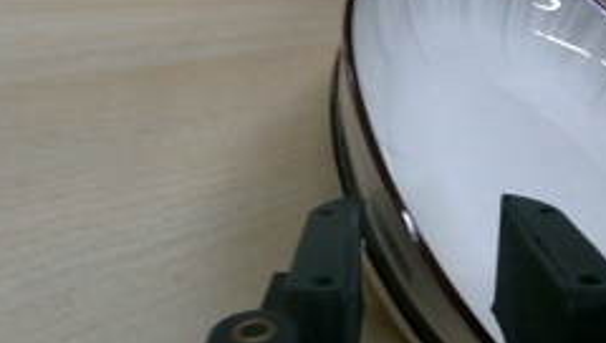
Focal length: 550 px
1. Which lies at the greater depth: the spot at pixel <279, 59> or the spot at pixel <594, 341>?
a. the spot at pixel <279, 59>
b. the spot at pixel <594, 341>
a.
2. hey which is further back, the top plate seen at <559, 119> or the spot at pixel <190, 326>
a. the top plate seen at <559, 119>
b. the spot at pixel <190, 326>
a.
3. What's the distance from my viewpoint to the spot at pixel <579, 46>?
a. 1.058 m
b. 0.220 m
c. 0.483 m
b.
